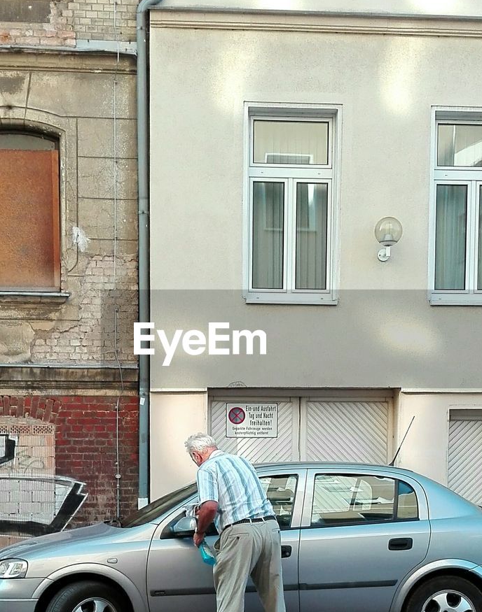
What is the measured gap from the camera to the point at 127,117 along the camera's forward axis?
1129cm

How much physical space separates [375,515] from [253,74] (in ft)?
18.8

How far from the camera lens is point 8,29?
440 inches

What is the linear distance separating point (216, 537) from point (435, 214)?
19.2 ft

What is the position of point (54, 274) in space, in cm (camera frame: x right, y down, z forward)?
(-215, -36, 1129)

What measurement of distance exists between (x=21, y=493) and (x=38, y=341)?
1719mm

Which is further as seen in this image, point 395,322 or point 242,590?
point 395,322

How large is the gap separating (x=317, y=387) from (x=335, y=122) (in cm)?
309

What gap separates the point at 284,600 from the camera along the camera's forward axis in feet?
23.6

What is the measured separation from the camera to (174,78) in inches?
439

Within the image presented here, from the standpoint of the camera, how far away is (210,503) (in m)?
6.72

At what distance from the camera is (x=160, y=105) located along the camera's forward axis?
1113 cm

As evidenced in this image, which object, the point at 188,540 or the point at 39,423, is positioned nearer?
the point at 188,540

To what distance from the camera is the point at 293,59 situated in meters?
11.3

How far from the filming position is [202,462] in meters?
7.04

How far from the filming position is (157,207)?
436 inches

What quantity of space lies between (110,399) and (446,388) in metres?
3.87

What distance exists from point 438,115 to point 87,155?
13.5 ft

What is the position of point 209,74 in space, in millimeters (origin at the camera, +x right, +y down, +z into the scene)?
(-355, -2622, 11213)

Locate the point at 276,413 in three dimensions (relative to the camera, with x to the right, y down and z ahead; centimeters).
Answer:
(41, 126, 1146)
